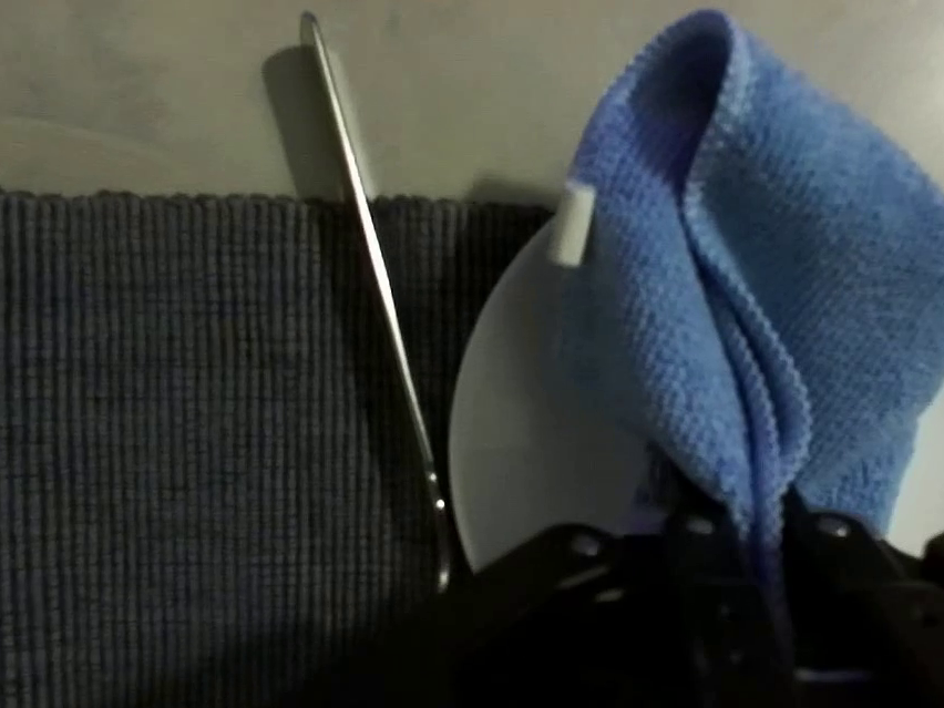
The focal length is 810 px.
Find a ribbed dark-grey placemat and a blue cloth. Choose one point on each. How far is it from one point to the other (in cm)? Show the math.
Ribbed dark-grey placemat: at (149, 519), depth ≈ 18.6 cm
Blue cloth: at (779, 289), depth ≈ 14.4 cm
Difference across the image ≈ 14.1 cm
Depth difference = 18.6 − 14.4 = 4.2 cm
Distance = √(difference across the image² + depth difference²) = √(14.1² + 4.2²) = 14.7 cm
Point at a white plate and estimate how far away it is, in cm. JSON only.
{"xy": [547, 463], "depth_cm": 18.4}
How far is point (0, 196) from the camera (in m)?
0.177
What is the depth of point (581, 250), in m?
0.140
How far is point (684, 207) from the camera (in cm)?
13.8
